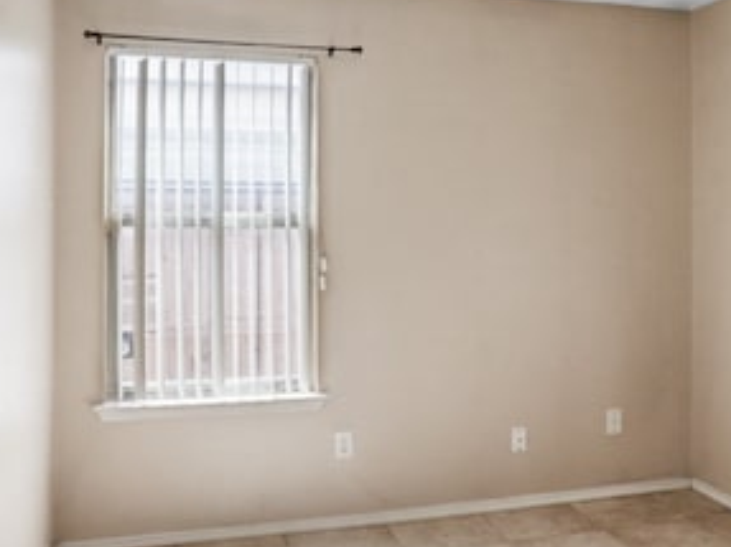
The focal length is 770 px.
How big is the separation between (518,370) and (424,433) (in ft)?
1.79

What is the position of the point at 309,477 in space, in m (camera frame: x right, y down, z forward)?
(-0.24, 0.89, 3.48)

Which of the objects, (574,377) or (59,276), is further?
(574,377)

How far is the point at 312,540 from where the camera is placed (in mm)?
3377

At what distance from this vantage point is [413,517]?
3584mm

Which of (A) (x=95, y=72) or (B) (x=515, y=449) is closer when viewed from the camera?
(A) (x=95, y=72)

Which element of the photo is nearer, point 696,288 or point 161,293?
point 161,293

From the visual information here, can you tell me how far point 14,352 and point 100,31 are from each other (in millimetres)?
1489

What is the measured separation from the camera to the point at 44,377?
2.89 m

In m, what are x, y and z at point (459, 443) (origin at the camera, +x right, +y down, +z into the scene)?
(0.44, 0.79, 3.64)

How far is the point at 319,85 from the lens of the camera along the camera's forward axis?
3365 mm

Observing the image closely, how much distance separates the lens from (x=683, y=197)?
12.8ft

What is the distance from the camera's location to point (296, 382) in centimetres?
346

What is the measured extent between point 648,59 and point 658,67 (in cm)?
7

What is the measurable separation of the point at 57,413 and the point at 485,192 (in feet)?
6.84

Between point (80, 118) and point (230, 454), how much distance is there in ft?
5.07

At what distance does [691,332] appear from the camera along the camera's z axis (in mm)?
3933

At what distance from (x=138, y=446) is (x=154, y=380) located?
0.28 meters

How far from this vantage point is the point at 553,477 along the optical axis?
379 cm

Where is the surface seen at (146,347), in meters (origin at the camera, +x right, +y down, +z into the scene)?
(-0.91, 0.30, 3.28)

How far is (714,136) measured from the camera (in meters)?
3.72
